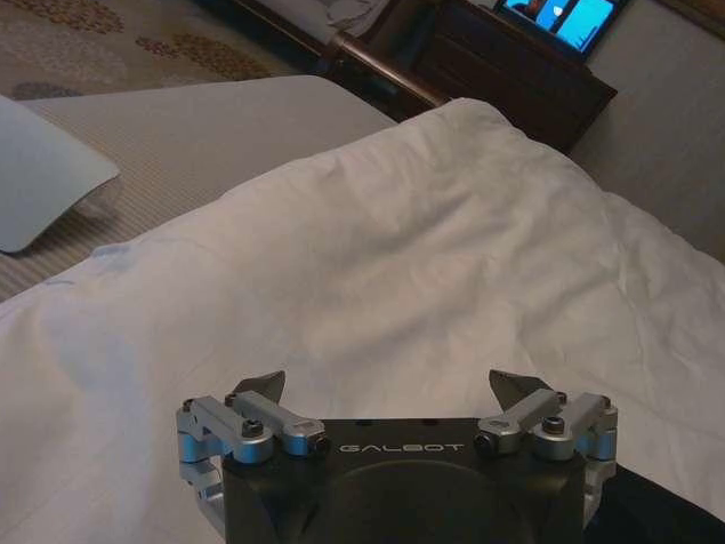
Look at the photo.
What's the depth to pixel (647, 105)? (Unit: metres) Approx. 2.894 metres
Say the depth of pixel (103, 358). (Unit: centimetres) Approx. 20.6 centimetres
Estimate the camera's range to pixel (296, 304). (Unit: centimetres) Approx. 30.3 centimetres
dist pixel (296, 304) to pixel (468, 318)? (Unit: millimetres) Approx. 204 millimetres
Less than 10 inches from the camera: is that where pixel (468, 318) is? No
